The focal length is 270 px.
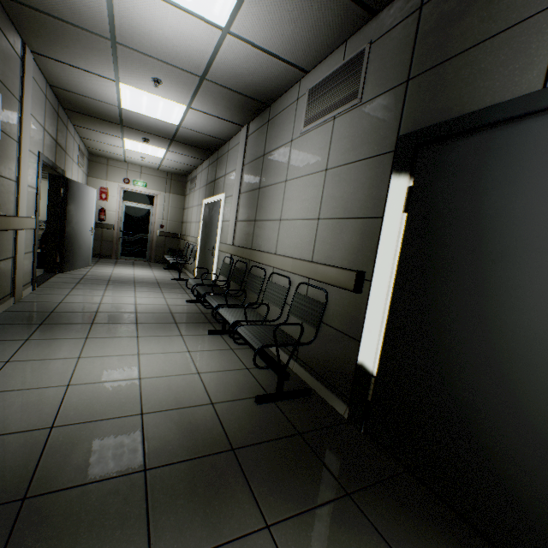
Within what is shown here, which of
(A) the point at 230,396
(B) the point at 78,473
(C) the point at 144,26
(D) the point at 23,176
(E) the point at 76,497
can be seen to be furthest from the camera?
(D) the point at 23,176

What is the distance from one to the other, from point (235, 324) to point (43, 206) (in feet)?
28.8

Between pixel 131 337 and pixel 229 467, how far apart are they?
2160 mm

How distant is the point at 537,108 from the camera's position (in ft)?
4.22

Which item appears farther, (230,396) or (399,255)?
(230,396)

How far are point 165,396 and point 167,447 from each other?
556 millimetres

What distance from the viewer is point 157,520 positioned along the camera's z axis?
4.06ft

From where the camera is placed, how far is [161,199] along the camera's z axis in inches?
390

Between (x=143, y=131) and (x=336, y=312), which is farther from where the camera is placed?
(x=143, y=131)

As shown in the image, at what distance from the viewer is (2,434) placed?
5.18 feet

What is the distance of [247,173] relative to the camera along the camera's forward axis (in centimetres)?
464

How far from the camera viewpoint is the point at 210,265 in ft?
20.2

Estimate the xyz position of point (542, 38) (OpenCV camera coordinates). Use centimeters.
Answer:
(129, -113, 132)

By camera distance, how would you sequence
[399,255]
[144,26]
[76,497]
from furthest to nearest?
[144,26] > [399,255] > [76,497]

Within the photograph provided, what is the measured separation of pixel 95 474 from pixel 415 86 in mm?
3059

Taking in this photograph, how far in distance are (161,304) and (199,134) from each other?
3.49 m

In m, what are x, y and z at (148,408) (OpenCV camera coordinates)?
(-0.91, 0.98, 1.99)

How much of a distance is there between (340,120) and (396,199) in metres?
1.17

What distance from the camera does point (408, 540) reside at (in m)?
1.31

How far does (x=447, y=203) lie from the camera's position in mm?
1625

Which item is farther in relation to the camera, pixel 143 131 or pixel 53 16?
pixel 143 131

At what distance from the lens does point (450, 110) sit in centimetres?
168

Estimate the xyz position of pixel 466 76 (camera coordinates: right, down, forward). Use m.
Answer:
(1.13, -1.16, 1.61)
